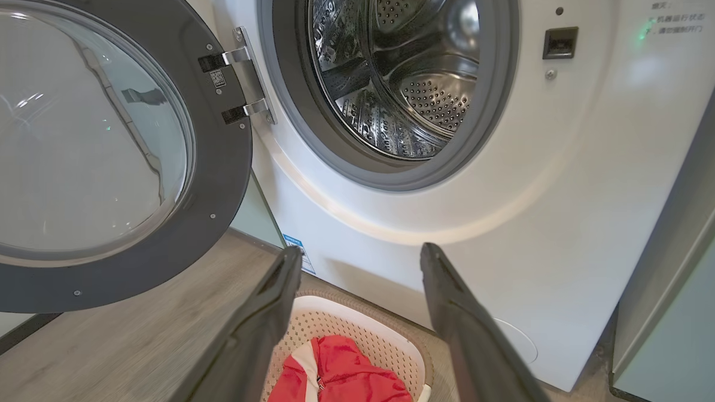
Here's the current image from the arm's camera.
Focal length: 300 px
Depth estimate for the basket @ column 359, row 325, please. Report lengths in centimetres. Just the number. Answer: 48.8
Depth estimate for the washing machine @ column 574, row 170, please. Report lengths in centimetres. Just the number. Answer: 25.1
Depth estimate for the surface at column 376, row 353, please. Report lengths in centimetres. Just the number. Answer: 48.9
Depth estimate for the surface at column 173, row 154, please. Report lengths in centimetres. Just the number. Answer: 41.5
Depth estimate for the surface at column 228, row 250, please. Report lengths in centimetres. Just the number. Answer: 94.8
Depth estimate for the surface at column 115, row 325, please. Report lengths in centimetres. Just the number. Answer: 76.1
